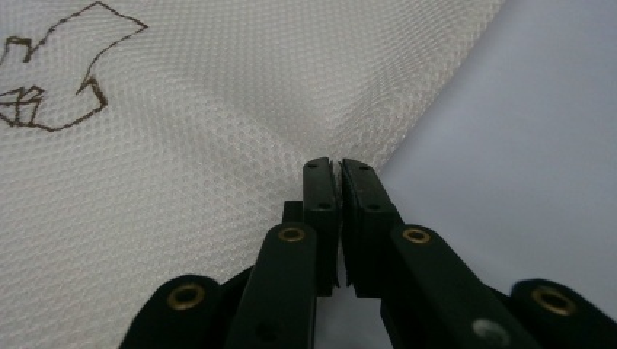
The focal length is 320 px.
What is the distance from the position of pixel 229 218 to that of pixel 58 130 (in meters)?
0.09

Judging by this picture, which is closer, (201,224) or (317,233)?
(317,233)

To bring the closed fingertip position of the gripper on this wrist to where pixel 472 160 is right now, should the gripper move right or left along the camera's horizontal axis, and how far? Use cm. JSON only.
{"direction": "right", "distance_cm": 5.9}

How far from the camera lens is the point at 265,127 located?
0.12 metres

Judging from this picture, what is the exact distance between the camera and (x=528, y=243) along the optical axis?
0.11m

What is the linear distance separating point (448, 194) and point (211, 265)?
93 millimetres

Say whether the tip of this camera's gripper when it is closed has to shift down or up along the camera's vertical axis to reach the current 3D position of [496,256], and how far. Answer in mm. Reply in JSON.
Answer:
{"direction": "down", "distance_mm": 21}

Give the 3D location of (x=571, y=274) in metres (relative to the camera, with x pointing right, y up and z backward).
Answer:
(0.092, -0.034, -0.109)

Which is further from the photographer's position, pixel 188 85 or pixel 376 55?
pixel 376 55

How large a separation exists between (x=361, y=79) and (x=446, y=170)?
6.4cm

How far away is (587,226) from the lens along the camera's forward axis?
115mm

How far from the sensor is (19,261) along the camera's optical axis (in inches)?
4.22

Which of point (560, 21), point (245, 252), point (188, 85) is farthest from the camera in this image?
point (560, 21)

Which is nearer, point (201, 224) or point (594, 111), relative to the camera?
point (201, 224)

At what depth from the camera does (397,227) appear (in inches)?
2.87

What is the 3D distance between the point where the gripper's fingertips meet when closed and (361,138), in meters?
0.03

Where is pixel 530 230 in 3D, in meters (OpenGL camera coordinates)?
(0.082, -0.020, -0.115)

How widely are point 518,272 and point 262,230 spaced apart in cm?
9.1

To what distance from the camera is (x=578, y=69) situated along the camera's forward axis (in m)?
0.15

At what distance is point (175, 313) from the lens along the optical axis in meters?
0.05

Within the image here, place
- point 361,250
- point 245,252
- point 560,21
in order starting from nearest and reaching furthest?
1. point 361,250
2. point 245,252
3. point 560,21

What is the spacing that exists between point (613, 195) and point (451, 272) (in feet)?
0.36

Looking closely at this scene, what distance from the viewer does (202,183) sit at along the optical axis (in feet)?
0.39

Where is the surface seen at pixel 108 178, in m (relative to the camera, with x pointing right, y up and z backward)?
(-0.078, -0.001, -0.124)

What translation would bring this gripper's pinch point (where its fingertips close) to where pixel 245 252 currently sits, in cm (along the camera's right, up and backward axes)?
(-3.0, -1.8, 0.5)

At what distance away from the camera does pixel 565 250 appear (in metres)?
0.11
